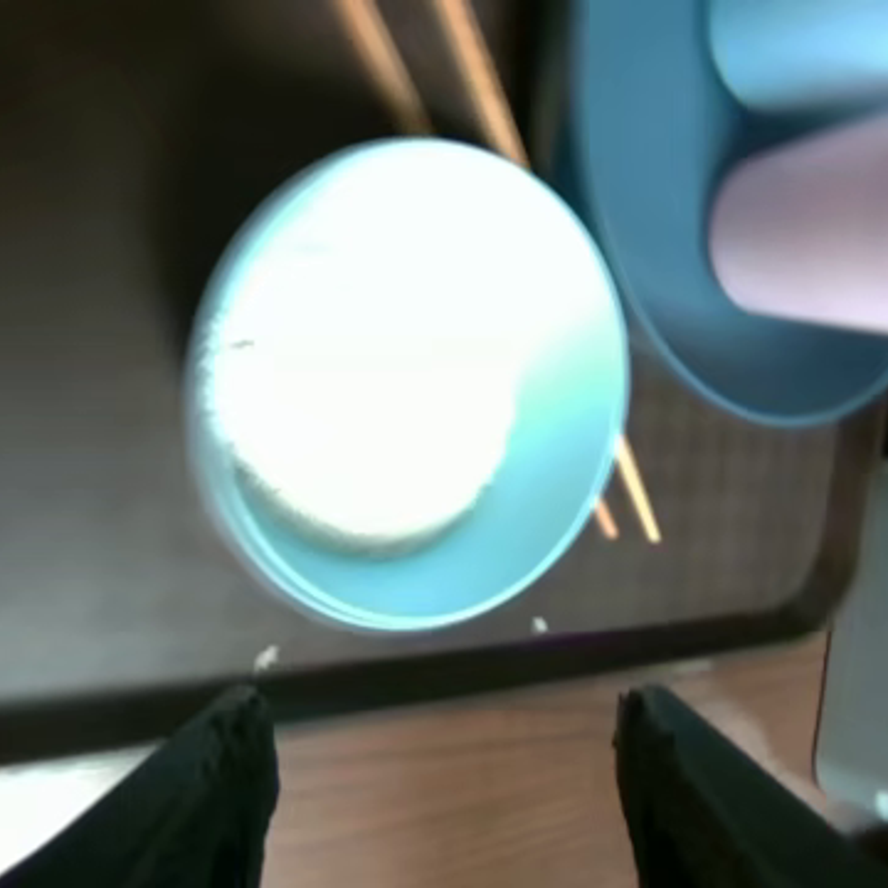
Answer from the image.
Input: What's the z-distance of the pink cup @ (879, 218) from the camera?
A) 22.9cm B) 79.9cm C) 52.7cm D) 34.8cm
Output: A) 22.9cm
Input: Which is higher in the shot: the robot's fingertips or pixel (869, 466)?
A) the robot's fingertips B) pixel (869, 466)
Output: B) pixel (869, 466)
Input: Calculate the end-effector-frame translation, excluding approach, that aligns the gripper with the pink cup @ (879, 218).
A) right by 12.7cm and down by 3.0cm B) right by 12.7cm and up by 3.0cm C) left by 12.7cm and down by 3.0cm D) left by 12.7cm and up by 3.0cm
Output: B) right by 12.7cm and up by 3.0cm
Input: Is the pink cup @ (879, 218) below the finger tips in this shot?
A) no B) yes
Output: A) no
